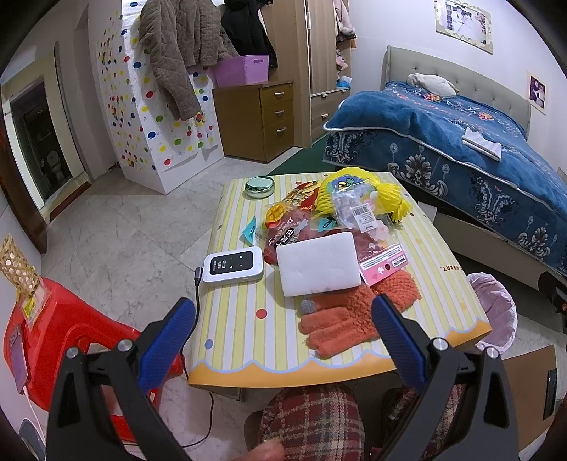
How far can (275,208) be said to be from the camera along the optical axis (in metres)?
0.389

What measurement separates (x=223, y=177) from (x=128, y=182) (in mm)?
1071

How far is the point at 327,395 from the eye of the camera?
0.231 metres

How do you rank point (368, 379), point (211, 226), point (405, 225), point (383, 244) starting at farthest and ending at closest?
point (211, 226), point (368, 379), point (405, 225), point (383, 244)

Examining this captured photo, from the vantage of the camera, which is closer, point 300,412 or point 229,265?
point 300,412

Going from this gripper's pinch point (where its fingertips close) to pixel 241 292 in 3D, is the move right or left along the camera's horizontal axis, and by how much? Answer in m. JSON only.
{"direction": "left", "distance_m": 0.060}

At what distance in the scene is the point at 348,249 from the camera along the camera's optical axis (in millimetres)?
258

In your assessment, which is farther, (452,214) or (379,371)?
(452,214)

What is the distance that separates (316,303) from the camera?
0.274m

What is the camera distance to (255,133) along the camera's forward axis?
1.400m

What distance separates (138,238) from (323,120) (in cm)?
173.0

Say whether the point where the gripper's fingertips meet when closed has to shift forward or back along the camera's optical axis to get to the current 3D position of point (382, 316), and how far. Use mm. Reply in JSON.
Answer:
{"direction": "back", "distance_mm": 37}

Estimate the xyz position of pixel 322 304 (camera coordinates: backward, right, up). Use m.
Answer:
(-0.273, 0.052, -0.084)

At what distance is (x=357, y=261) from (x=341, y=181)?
0.159 metres

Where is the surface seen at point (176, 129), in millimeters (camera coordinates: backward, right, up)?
(-1191, -706, 732)

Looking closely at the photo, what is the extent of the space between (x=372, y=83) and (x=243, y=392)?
115.32 inches

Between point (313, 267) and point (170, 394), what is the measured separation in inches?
27.31

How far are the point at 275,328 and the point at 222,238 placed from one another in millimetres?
205

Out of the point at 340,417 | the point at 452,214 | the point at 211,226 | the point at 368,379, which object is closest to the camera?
the point at 340,417

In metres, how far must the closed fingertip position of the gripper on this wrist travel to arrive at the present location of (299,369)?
0.154

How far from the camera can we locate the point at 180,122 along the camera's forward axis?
119.0 centimetres

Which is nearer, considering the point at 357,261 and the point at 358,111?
the point at 357,261

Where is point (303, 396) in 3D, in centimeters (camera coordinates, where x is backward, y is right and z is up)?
(-23.5, 2.7, -20.9)

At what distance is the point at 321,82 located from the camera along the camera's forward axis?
145.2 cm

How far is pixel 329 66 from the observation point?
1.442m

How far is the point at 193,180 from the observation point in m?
1.467

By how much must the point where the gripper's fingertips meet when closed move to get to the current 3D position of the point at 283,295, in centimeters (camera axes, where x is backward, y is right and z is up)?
(-17.3, 0.1, -4.4)
